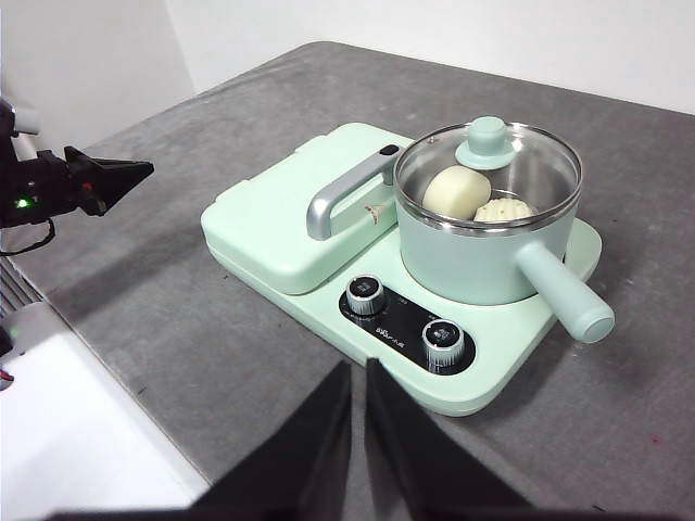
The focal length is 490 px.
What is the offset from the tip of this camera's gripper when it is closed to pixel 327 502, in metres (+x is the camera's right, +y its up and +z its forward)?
(-0.006, -0.013, -0.037)

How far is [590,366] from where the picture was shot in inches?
16.97

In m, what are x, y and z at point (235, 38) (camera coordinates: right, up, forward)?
(-0.335, 0.610, 1.361)

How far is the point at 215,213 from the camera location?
520 millimetres

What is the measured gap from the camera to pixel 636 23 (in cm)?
69.1

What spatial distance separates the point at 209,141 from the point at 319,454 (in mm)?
819

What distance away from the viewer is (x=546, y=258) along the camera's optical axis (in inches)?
14.73

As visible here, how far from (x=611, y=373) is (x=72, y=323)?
1.812ft

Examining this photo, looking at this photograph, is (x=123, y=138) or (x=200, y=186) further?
(x=123, y=138)

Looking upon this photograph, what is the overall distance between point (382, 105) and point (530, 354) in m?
0.543

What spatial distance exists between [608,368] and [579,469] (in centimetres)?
10.0

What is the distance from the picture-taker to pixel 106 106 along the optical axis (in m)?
1.486

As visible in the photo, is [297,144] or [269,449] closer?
[269,449]

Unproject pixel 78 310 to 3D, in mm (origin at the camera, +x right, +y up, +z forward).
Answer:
(-318, -60, 565)

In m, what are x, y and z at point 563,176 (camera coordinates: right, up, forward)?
(0.176, 0.070, 0.419)

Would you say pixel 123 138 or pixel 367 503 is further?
pixel 123 138

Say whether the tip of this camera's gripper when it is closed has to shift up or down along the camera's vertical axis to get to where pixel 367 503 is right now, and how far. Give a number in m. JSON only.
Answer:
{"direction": "down", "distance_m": 0.155}

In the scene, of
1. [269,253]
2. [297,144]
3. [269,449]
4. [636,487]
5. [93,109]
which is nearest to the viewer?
[269,449]

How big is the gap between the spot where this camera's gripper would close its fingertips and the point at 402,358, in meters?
0.277

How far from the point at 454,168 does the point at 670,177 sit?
1.098ft

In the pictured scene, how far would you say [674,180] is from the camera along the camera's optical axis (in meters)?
0.599

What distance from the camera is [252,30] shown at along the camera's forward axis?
1289mm

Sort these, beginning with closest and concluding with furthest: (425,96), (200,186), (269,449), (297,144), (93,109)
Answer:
(269,449) < (200,186) < (297,144) < (425,96) < (93,109)

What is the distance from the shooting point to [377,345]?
1.334ft

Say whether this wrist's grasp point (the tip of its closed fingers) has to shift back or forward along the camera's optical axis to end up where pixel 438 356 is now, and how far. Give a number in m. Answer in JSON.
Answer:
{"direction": "forward", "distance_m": 0.255}

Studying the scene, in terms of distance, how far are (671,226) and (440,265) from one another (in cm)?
30.9

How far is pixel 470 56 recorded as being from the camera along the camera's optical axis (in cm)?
90.1
